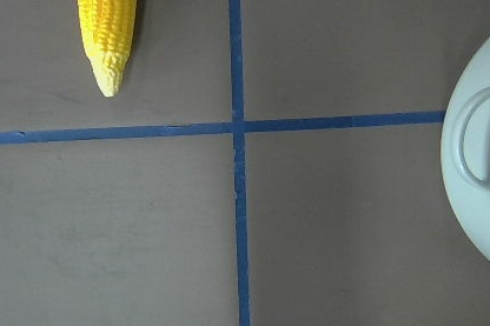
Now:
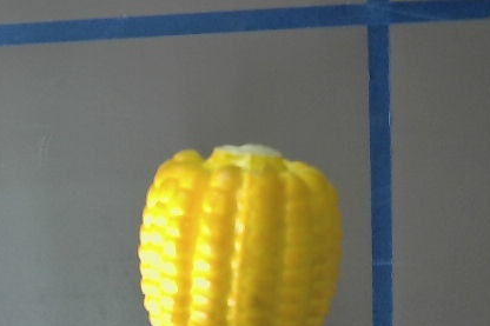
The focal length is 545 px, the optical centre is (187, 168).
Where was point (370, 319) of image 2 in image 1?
[227, 16]
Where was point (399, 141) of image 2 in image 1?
out of view
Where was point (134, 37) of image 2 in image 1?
out of view
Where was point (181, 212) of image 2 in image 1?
out of view
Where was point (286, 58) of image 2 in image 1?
out of view
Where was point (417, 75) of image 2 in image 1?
out of view
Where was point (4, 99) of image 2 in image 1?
out of view
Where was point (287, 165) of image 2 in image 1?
out of view
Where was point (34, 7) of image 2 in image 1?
out of view
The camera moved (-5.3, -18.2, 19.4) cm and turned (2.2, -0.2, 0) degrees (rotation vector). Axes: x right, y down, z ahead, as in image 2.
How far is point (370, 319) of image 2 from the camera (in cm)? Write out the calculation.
In image 1: (227, 16)
Lens distortion: small
Without the rotation = (227, 16) rotated by (-2.2, 0.2, 0) degrees = (229, 38)
Parallax in y = 38 - 319 = -281 px
Pixels from centre = 38 - 168 = -130 px
Depth = (focal length * move down - pixels from centre * move ahead) / parallax = (545 * (-18.2) - (-130) * 19.4) / (-281) = (-9919 - (-2522)) / (-281) = -7397 / (-281) = 26.3 cm
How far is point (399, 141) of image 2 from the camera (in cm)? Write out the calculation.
In image 1: out of view, so can't triangulate
Depth by eye ~ 25.2 cm
